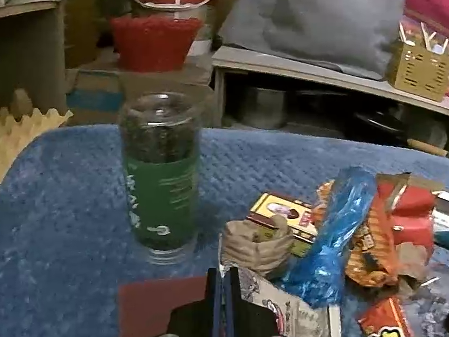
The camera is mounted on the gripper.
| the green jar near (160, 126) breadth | 52 millimetres |
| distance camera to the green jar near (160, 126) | 204 millimetres |
